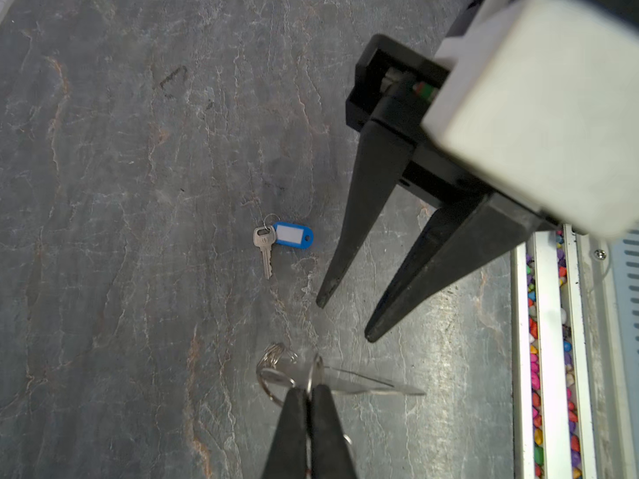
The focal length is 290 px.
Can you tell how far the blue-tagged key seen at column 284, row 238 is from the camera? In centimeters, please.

30.6

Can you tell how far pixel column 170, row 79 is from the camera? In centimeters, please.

37.0

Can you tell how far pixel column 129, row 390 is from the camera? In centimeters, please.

27.1

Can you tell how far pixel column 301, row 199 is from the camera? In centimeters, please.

32.4

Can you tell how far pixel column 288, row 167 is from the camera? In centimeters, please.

33.5

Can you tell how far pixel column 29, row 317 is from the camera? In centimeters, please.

28.9

